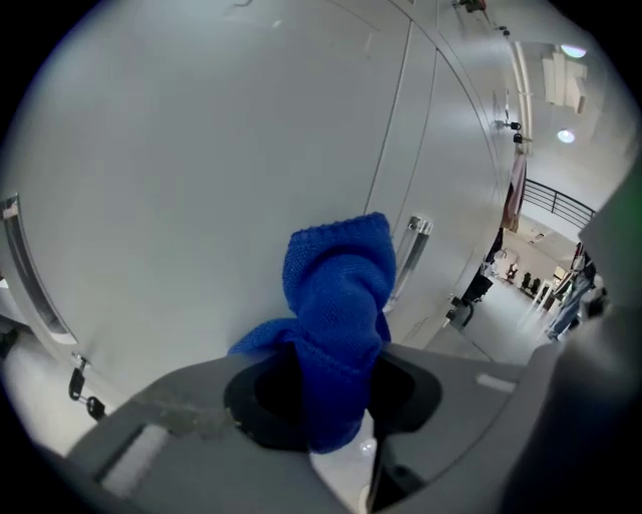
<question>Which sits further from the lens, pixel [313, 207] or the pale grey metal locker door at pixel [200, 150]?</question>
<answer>pixel [313, 207]</answer>
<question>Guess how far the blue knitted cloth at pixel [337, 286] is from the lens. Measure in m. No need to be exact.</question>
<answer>0.07 m</answer>
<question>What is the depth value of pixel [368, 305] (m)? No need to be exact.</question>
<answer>0.07 m</answer>
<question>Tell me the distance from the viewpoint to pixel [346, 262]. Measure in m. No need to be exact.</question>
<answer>0.07 m</answer>
